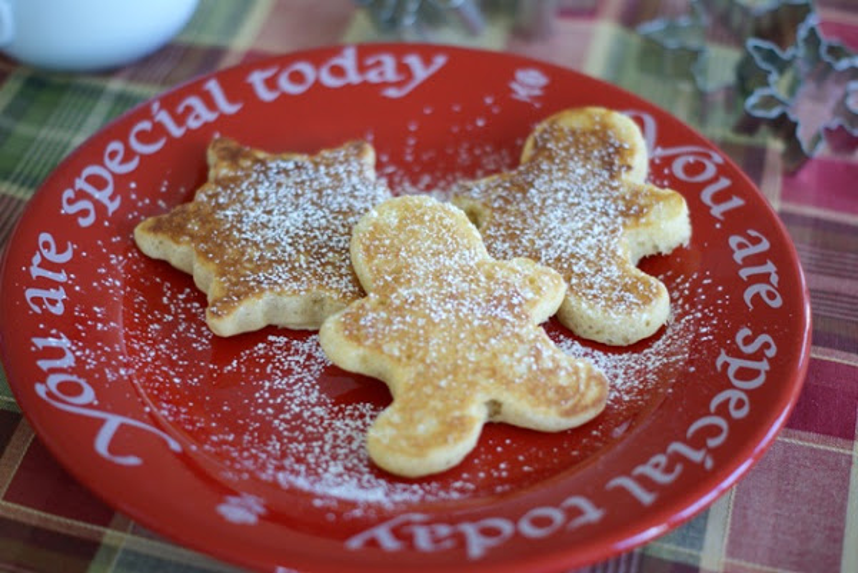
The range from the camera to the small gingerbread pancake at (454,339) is 48.7 cm.
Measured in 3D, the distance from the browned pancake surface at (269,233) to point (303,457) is 9.0 cm.
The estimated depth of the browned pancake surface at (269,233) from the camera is 53.1 cm.
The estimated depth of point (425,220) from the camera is 52.1 cm.
